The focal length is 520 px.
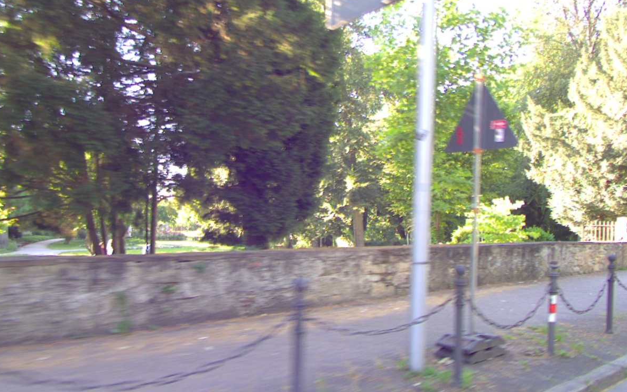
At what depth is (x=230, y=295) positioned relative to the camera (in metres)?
7.00

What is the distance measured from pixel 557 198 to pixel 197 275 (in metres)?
20.2

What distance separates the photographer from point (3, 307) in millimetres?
4920

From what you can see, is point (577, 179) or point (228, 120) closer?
point (228, 120)

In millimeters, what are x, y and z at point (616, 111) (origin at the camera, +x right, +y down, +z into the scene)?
(11863, -3177, 23266)

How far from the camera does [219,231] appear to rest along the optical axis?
43.6ft

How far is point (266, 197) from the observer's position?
10493 millimetres

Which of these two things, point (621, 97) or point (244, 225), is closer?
point (244, 225)

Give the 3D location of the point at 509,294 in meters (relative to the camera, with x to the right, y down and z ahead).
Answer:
(3.49, 1.73, 10.09)

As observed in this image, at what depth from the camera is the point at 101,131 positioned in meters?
7.16

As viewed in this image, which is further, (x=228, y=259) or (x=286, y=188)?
(x=286, y=188)

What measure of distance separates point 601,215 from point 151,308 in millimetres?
20759

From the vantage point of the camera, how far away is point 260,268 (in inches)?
294

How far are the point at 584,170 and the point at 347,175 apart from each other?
12745 mm

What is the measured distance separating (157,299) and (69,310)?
1.12 m

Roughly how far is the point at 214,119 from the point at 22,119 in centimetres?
267

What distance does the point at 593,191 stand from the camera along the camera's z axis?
2242 cm

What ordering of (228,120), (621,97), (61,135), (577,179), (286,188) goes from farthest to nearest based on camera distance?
(577,179), (621,97), (286,188), (228,120), (61,135)

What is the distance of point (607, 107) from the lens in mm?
22302

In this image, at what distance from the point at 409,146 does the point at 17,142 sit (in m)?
9.90

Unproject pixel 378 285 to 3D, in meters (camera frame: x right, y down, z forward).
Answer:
(1.11, 1.51, 9.35)

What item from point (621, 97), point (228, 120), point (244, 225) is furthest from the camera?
point (621, 97)

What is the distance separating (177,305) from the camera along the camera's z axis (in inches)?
252
